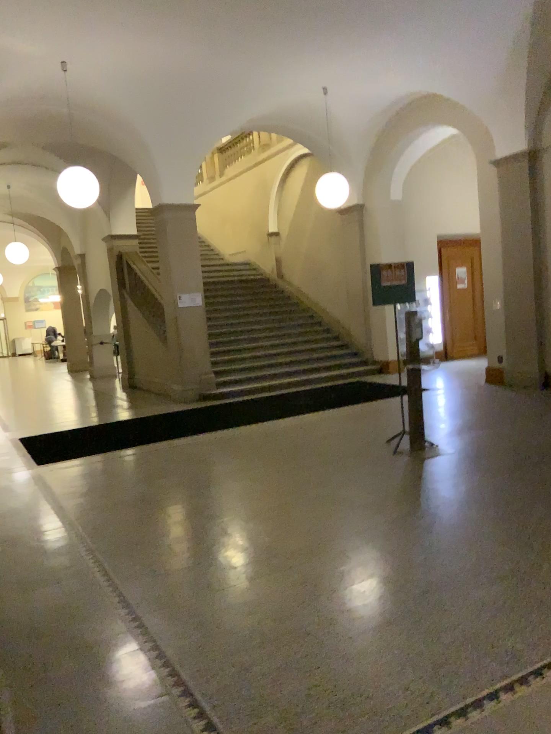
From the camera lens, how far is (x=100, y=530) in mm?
4277

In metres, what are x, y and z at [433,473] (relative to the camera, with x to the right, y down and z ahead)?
(1.28, 0.92, 4.95)

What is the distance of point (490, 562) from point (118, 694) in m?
2.03

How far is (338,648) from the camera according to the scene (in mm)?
2631

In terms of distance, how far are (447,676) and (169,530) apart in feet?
7.46

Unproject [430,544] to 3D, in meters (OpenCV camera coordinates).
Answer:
(0.92, 1.10, 3.62)

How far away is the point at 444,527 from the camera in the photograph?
3.86m

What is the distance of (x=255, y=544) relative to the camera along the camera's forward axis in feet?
12.6

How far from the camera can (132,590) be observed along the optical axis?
3.31 metres

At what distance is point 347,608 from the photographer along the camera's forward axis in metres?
2.96

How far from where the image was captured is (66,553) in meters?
3.92

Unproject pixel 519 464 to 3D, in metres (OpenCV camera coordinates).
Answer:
(1.98, 0.85, 4.94)

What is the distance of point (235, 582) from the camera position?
131 inches

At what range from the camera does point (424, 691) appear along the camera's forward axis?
2.31 m

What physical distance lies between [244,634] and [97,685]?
66 centimetres
